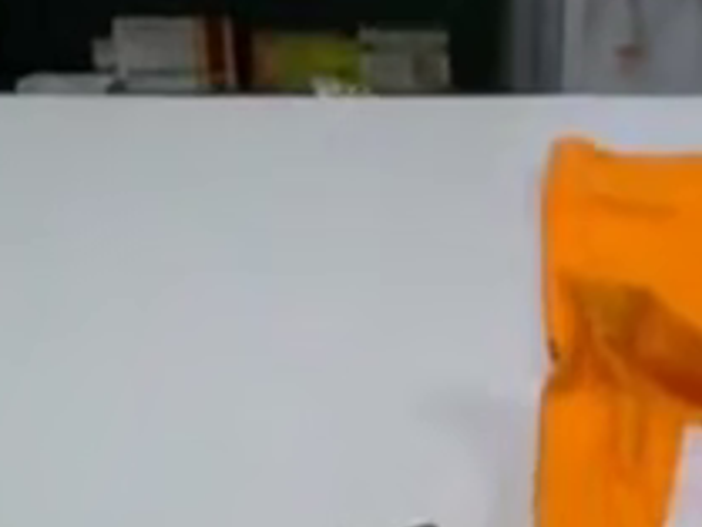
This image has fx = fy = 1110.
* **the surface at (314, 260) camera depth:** 0.423 meters
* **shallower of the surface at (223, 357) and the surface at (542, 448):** the surface at (542, 448)
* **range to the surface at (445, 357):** 0.350 meters
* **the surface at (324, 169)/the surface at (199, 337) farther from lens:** the surface at (324, 169)
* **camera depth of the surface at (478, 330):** 0.365 meters
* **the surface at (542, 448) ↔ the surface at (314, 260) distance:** 0.153 meters
